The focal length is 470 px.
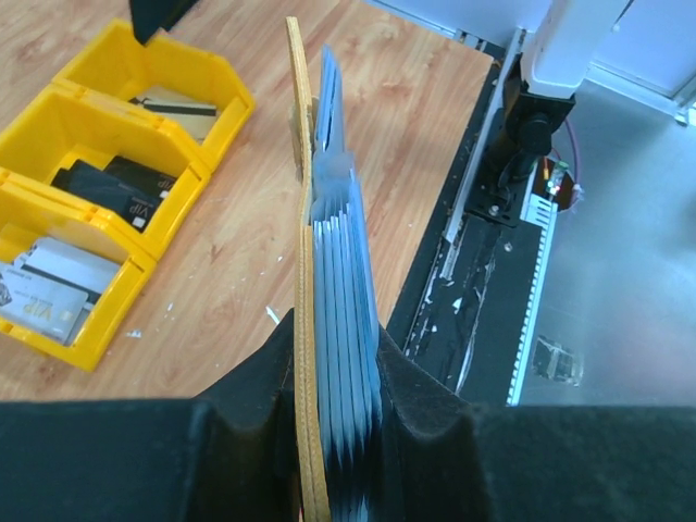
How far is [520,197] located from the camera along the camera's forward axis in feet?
2.039

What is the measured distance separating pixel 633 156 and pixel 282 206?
0.536 metres

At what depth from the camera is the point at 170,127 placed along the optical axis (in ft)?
1.566

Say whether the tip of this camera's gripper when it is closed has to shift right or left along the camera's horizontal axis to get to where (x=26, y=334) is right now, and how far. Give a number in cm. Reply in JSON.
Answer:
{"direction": "left", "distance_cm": 25.2}

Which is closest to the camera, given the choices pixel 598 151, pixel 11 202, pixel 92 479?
pixel 92 479

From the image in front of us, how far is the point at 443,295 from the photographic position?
0.537m

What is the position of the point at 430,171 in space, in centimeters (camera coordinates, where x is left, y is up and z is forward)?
(-10.7, 11.7, 61.7)

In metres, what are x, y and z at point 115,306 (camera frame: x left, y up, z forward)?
(0.214, -0.042, 0.427)

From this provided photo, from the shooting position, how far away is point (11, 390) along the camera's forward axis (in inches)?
16.23

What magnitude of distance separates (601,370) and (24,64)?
78.6cm

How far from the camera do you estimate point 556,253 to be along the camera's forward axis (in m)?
0.593

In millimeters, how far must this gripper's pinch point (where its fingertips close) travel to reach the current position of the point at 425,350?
372

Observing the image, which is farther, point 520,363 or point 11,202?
point 520,363

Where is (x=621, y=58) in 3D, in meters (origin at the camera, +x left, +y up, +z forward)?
(-0.452, 0.335, 0.776)

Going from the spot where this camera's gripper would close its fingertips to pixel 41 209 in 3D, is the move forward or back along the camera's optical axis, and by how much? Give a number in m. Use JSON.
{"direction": "forward", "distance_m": 0.271}

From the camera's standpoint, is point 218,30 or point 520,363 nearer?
point 520,363

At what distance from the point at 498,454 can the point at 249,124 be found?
0.608 m

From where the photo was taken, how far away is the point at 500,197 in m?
0.609

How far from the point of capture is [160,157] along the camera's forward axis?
1.665 feet

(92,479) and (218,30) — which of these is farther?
(218,30)

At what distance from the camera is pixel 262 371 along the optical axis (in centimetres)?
9.6

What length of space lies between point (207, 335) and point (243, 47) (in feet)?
1.388

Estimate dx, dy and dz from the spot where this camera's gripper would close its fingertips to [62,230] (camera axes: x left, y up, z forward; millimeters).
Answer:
(272, 50, 296)

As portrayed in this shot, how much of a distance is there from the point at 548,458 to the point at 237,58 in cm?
70.4

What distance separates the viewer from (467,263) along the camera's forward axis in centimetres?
56.2

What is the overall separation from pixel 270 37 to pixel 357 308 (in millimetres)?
682

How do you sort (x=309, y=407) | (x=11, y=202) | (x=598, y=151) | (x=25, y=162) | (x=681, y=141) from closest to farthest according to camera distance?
(x=309, y=407), (x=11, y=202), (x=25, y=162), (x=598, y=151), (x=681, y=141)
